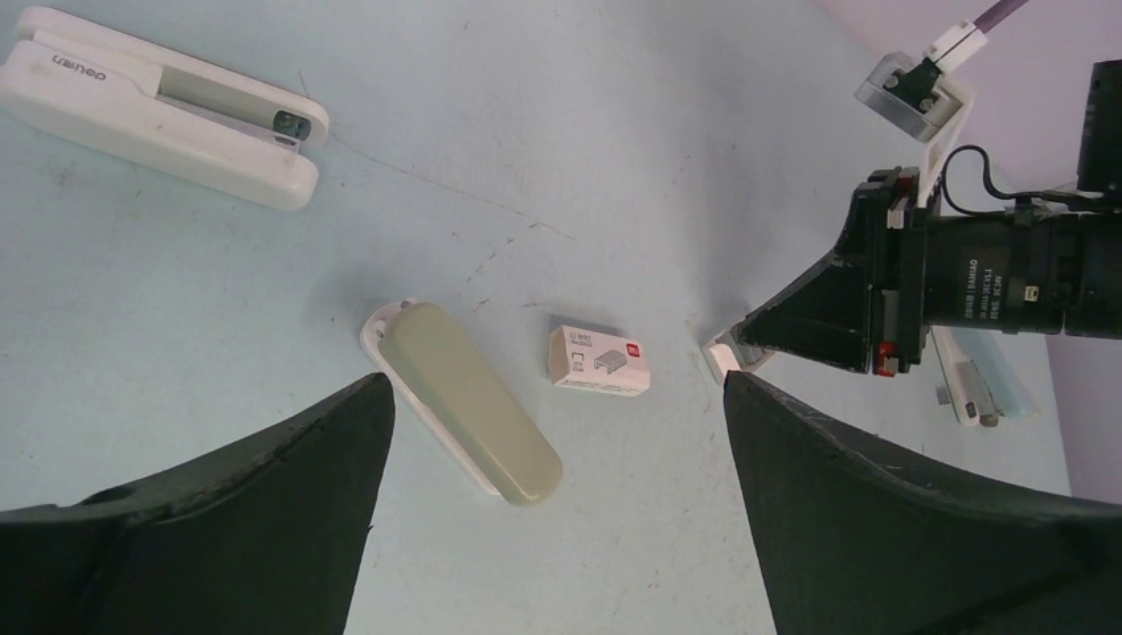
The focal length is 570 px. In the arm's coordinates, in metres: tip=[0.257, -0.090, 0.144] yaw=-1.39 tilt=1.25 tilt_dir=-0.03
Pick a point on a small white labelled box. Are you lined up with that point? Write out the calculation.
Small white labelled box: at (597, 363)
Where the gripper would land if it went straight down: (397, 434)
Gap right in the image ≈ 0.096 m
Gap up in the image ≈ 0.040 m
Image right, in the arm's axes = (cos(yaw), sin(yaw)) = (cos(-1.39), sin(-1.39)) = (0.180, -0.984)
Image up, in the arm's axes = (-sin(yaw), cos(yaw)) = (0.984, 0.180)
Move = gap right × image right + gap up × image up = 0.096 × (0.180, -0.984) + 0.040 × (0.984, 0.180) = (0.057, -0.087) m
Goal = tip + move = (0.257, -0.090) + (0.057, -0.087) = (0.314, -0.177) m
Length of the move = √(0.057² + (-0.087)²) = 0.104 m
Lined up (within 0.02 m)? 0.104 ≥ 0.02, so no
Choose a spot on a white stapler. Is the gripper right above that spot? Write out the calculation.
White stapler: at (99, 86)
Where the gripper would land if it went straight down: (397, 434)
Gap right in the image ≈ -0.129 m
Gap up in the image ≈ 0.114 m
Image right, in the arm's axes = (cos(yaw), sin(yaw)) = (cos(-1.39), sin(-1.39)) = (0.180, -0.984)
Image up, in the arm's axes = (-sin(yaw), cos(yaw)) = (0.984, 0.180)
Move = gap right × image right + gap up × image up = -0.129 × (0.180, -0.984) + 0.114 × (0.984, 0.180) = (0.089, 0.147) m
Goal = tip + move = (0.257, -0.090) + (0.089, 0.147) = (0.346, 0.057) m
Length of the move = √(0.089² + 0.147²) = 0.172 m
Lined up (within 0.02 m)? 0.172 ≥ 0.02, so no
